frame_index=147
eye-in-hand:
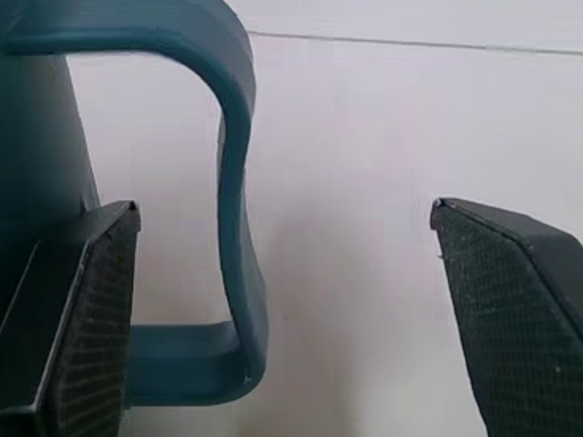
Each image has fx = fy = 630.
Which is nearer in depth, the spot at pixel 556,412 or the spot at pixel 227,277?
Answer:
The spot at pixel 556,412
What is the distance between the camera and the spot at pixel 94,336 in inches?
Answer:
2.7 inches
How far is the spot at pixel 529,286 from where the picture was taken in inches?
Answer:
2.9 inches
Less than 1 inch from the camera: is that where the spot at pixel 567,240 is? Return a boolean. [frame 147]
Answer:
False
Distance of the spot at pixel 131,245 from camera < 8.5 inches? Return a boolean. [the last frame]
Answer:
True
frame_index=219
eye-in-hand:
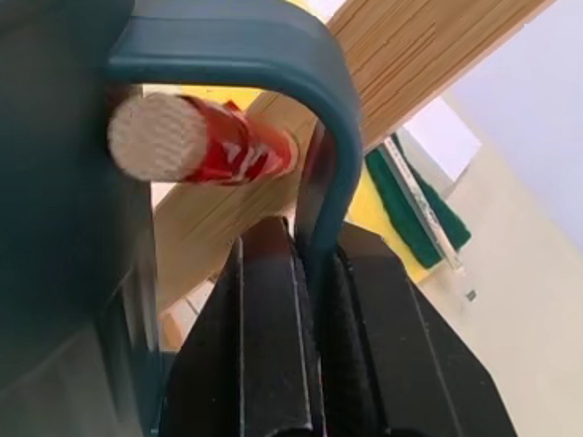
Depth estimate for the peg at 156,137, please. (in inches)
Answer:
2.8 inches
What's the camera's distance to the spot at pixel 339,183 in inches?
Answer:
3.1 inches
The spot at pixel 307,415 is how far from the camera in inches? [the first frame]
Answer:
5.2 inches
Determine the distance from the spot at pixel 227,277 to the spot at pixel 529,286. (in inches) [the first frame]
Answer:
1.5 inches
